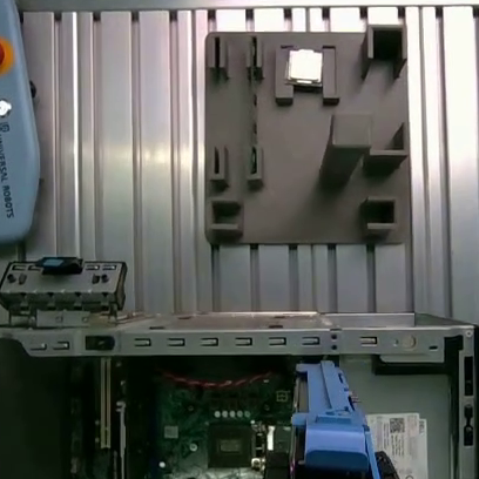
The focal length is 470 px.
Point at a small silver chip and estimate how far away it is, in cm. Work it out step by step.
Pixel: (305, 61)
Edges: (304, 49), (304, 85)
Apparent span = 85 − 49 = 36 px
Actual span ≈ 3.6 cm
Distance = focal length × actual span ÷ apparent span = 470 × 3.6 ÷ 36 = 47.0 cm
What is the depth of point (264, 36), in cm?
47.1
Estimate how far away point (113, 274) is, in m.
0.346
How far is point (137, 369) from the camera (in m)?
0.412
